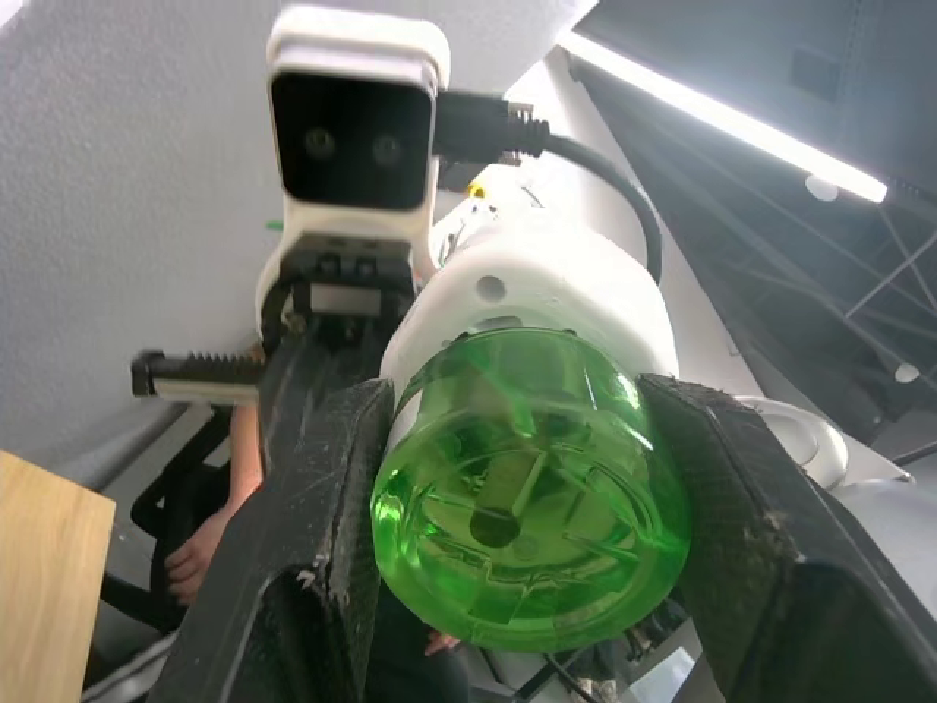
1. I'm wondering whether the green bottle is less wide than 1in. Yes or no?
no
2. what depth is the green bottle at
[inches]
3.1
